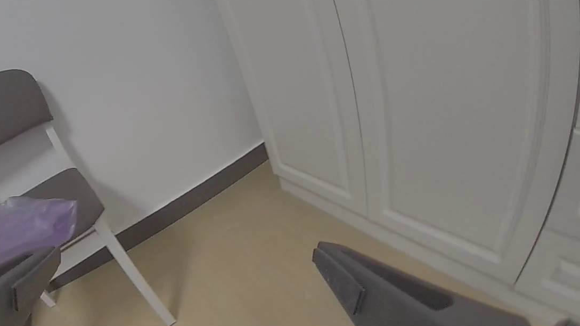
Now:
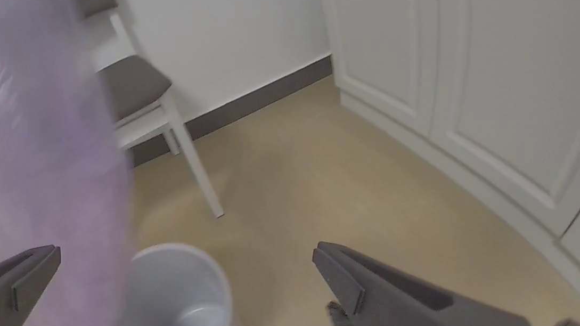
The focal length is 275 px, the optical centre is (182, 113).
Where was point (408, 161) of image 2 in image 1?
[351, 239]
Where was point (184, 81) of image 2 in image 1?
[124, 186]
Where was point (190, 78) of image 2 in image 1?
[130, 181]
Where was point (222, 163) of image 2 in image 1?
[169, 265]
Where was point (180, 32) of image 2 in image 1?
[115, 139]
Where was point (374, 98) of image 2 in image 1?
[309, 184]
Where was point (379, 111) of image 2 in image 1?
[316, 195]
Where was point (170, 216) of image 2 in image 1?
out of view
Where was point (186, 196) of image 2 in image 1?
[134, 307]
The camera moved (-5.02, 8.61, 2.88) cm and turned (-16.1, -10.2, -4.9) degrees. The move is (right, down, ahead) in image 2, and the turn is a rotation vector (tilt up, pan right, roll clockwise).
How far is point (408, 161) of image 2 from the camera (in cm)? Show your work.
Same point in image 1: (351, 239)
Lens distortion: too large to triangulate
Estimated depth: about 62.7 cm
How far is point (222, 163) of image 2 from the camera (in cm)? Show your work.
Same point in image 1: (169, 265)
Lens distortion: too large to triangulate
Estimated depth: about 93.5 cm
